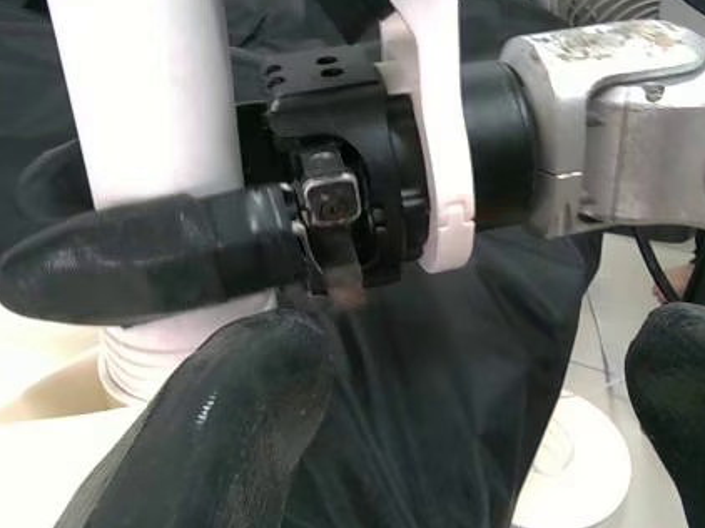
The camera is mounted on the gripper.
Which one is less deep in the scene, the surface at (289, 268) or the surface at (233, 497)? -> The surface at (233, 497).
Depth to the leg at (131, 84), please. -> 0.146 m.
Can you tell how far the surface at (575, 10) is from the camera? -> 0.484 m.
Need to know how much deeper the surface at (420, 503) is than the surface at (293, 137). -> 0.030 m.
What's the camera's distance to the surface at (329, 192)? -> 0.150 m.
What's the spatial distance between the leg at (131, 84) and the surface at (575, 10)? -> 0.421 m.
